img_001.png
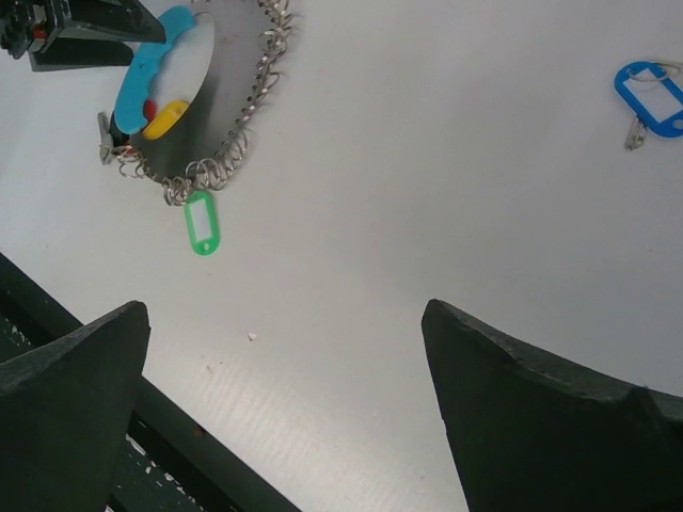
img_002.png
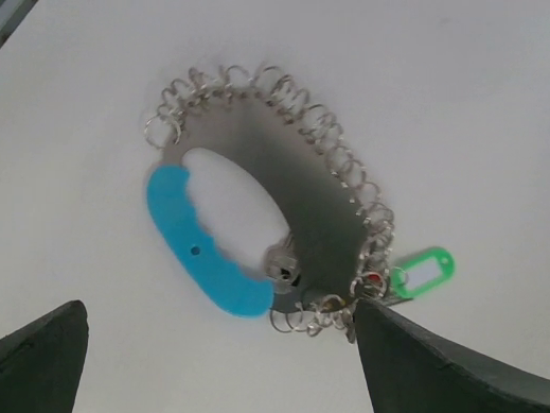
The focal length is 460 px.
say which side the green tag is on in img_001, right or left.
left
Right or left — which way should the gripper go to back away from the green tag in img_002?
left
